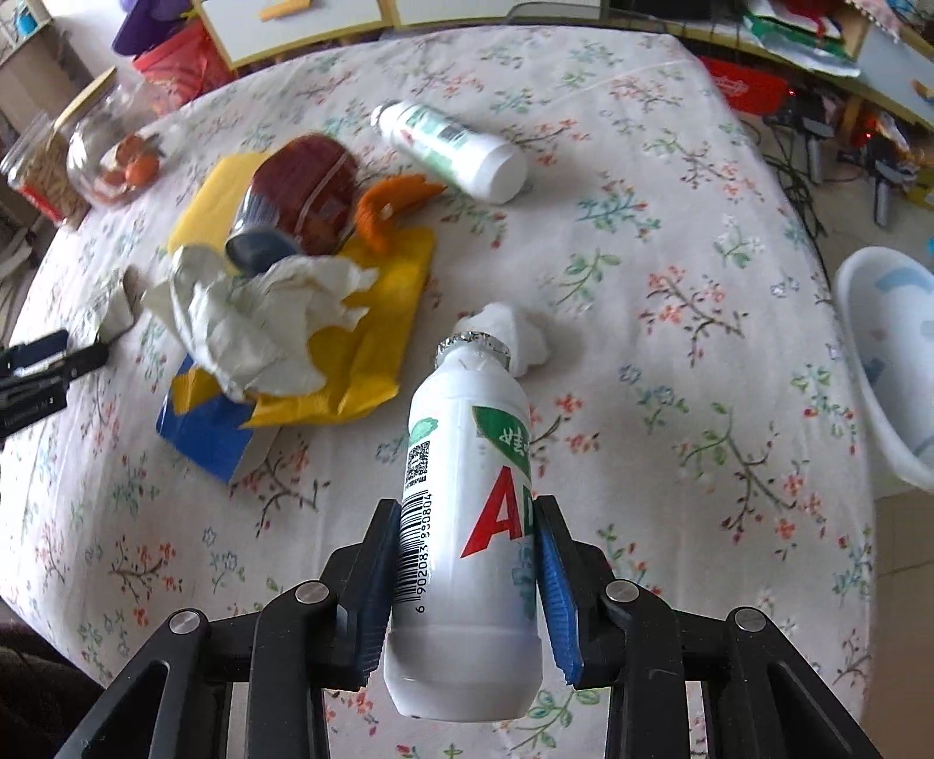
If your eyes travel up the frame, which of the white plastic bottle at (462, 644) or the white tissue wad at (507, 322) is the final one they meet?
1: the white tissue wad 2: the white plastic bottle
1
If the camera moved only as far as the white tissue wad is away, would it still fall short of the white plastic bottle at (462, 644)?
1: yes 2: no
2
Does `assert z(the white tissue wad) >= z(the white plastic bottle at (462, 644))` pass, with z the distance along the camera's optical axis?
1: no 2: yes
2
